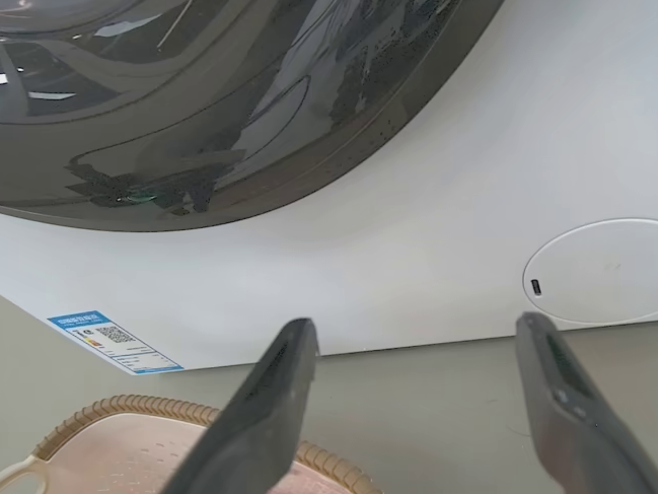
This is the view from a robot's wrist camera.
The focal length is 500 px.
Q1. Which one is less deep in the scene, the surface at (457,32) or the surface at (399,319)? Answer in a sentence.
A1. Of the surface at (457,32) and the surface at (399,319), the lower depth value goes to the surface at (457,32).

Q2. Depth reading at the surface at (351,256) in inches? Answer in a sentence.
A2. Relative to the camera, the surface at (351,256) sits at a depth of 13.1 inches.

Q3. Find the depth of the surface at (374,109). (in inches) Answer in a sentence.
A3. The depth of the surface at (374,109) is 7.5 inches.

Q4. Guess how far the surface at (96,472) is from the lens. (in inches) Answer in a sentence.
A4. The surface at (96,472) sits 14.3 inches from the camera.

